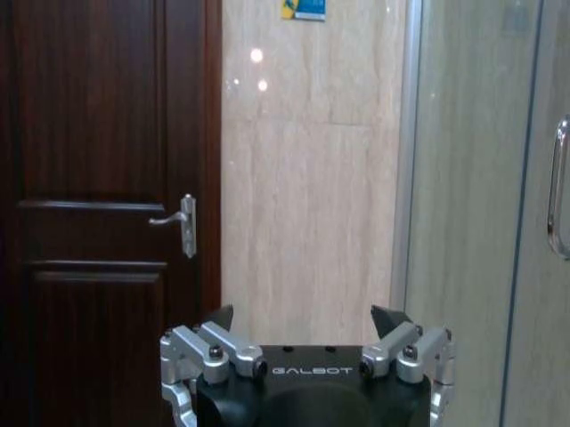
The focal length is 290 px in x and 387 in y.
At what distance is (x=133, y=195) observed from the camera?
903 millimetres

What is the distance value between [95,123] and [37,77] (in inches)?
7.40

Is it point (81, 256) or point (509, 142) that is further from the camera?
point (81, 256)

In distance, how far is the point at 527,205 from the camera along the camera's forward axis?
0.455 m

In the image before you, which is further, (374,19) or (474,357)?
(374,19)

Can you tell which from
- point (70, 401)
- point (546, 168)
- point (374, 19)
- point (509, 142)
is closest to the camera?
point (546, 168)

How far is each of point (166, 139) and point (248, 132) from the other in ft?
0.912

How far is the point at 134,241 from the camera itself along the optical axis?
916 millimetres

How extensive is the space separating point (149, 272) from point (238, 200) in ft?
1.197

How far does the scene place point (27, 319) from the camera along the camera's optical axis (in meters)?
0.919

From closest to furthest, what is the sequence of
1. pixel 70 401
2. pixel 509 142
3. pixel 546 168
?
pixel 546 168
pixel 509 142
pixel 70 401

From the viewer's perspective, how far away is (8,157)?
0.869 m

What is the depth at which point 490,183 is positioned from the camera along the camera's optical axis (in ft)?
1.778

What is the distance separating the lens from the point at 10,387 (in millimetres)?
941

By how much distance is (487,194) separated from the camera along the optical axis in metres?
0.547

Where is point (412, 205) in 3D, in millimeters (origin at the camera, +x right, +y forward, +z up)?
(355, 824, 27)

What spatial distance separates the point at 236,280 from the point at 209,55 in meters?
0.478

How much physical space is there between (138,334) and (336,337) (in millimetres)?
647

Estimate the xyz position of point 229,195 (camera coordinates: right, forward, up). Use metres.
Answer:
(-0.170, 0.827, 0.050)

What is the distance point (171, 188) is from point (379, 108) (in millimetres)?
660

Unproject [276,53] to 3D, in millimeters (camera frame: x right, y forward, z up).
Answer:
(-34, 804, 346)

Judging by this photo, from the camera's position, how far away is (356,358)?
0.468ft
